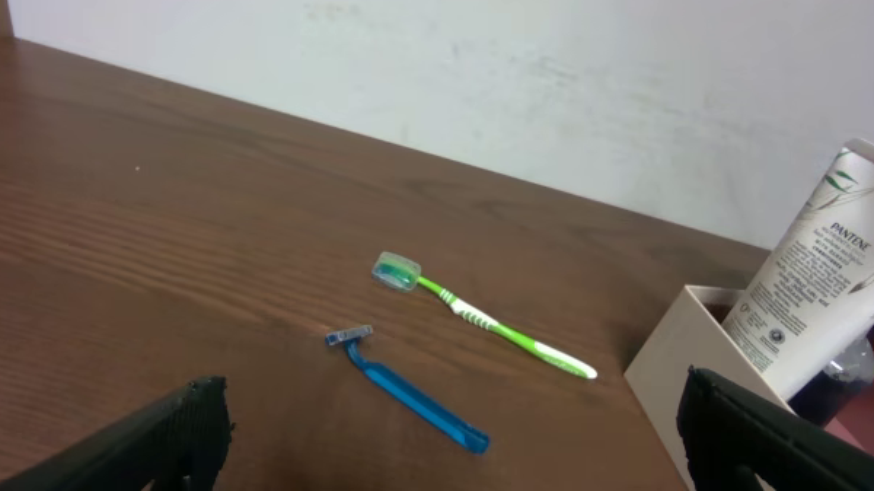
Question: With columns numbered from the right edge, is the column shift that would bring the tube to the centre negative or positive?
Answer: Positive.

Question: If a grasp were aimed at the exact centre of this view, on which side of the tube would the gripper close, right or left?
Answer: Left.

